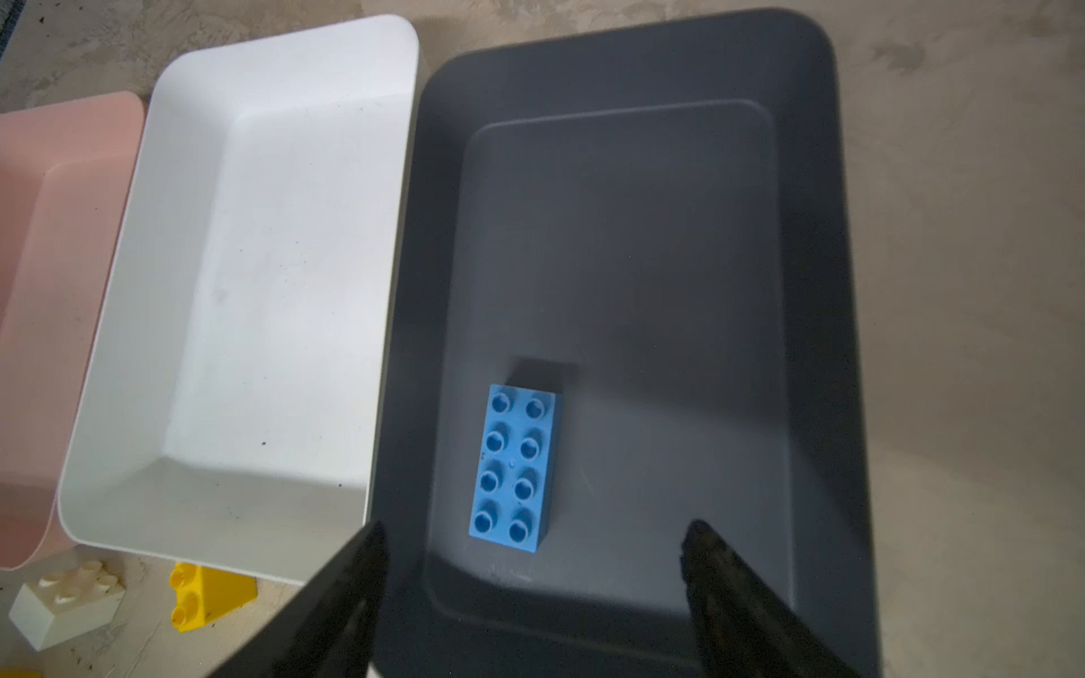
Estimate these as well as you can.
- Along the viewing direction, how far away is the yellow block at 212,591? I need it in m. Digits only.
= 0.192
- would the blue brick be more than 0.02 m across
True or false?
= true
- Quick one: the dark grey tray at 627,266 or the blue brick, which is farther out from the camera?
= dark grey tray
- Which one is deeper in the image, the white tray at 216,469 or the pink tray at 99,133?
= pink tray
